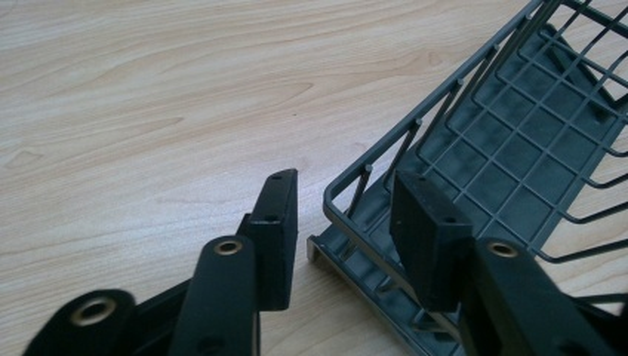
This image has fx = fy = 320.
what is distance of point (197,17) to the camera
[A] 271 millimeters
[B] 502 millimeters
A
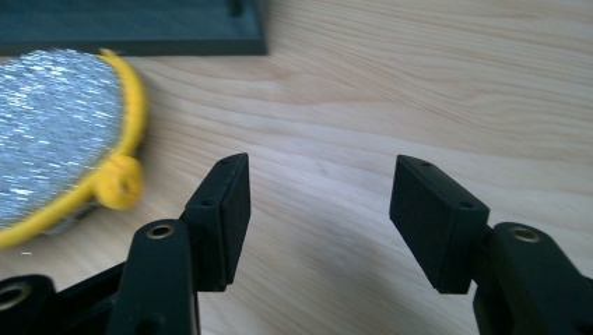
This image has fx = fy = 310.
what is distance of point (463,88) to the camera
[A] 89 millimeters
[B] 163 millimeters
B
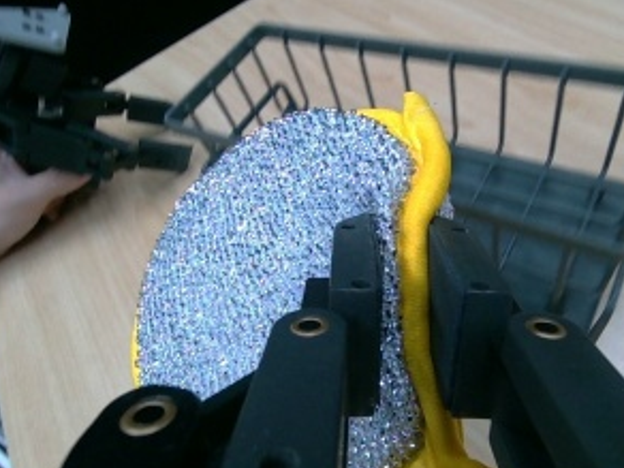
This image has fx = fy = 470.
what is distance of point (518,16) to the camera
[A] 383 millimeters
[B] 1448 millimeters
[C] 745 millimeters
A
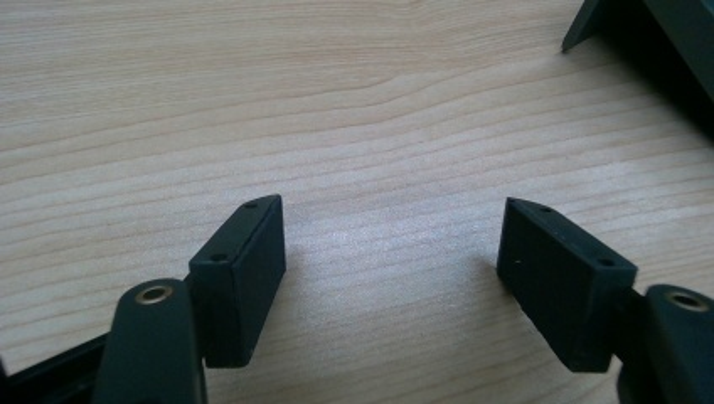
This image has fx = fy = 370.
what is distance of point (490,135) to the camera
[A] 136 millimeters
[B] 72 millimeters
A
